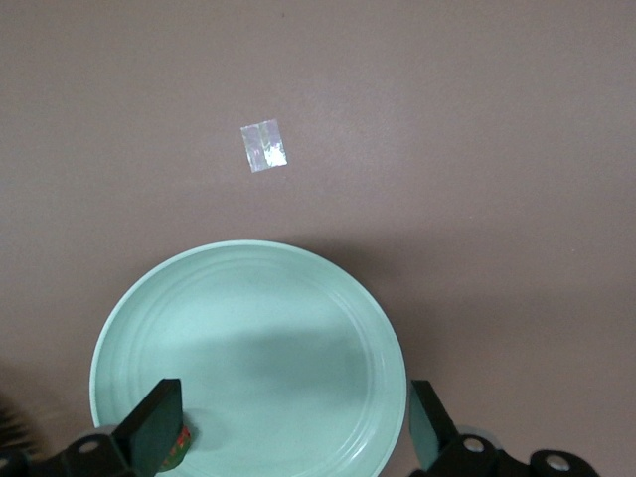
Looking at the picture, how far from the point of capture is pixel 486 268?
261 mm

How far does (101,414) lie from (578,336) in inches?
12.71

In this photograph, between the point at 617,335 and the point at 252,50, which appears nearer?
the point at 252,50

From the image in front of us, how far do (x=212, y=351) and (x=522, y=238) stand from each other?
223 millimetres

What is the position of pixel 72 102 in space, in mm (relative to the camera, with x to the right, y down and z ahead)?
(-161, -90, 246)

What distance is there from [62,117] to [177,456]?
233 mm

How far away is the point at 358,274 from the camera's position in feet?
0.853

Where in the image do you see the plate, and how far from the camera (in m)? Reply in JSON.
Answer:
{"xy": [248, 338], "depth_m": 0.258}

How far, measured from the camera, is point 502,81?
0.816 ft

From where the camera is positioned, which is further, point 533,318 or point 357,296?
point 533,318

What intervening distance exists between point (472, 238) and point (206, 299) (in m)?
0.183

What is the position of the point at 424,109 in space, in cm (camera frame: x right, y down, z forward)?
(6.8, -8.7, 25.0)

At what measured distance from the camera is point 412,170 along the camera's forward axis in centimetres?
25.4

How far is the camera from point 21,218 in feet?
0.829

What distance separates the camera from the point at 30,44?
0.242 m

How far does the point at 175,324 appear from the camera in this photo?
25.6 cm

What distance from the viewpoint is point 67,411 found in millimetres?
266
